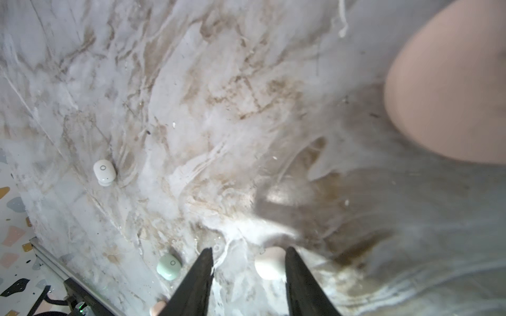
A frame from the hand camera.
With respect to the gripper tips, the lateral displacement of the white earbud near (104, 170) is 13 cm left.
Along where the gripper points, the separation between its tips and the white earbud near (104, 170) is 8 cm.
